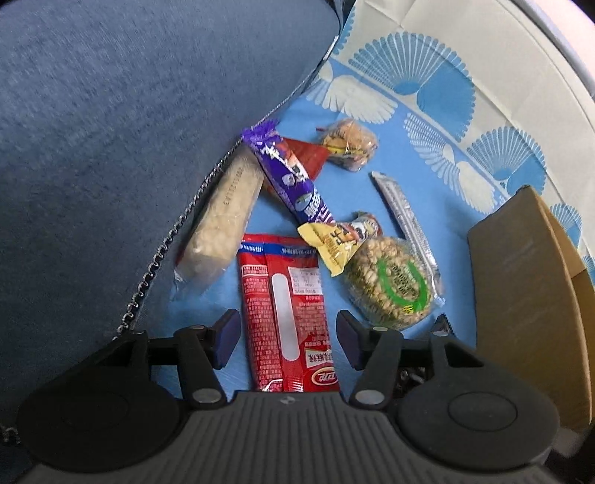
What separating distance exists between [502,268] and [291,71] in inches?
12.69

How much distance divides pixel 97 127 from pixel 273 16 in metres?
0.172

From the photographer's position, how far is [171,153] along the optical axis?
105 mm

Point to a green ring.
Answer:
[386, 284]

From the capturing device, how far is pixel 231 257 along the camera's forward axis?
0.538 feet

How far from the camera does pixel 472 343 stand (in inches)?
9.82

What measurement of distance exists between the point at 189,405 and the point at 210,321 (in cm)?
12.0

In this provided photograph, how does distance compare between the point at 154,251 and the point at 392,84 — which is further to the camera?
the point at 392,84

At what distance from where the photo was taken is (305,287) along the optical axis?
0.643 ft

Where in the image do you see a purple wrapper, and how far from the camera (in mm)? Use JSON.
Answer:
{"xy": [290, 179], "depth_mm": 200}

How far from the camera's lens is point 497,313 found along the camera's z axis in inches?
9.46

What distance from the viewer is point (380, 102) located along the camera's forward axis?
0.459 m

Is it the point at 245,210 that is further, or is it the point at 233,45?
the point at 245,210

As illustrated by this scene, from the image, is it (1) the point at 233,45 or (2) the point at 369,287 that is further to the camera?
(2) the point at 369,287

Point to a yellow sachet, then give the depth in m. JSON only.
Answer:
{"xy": [329, 242], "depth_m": 0.189}

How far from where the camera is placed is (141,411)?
4.9 cm

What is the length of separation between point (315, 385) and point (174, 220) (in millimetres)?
131

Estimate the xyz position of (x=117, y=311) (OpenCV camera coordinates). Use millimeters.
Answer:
(-75, 27, 102)

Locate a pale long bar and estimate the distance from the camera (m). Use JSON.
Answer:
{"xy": [223, 216], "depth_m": 0.170}

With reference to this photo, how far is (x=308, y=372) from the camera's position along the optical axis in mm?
164

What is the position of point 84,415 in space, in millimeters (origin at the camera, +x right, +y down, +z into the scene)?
(-48, 39, 42)

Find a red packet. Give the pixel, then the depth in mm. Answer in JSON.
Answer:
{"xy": [286, 305], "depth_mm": 184}
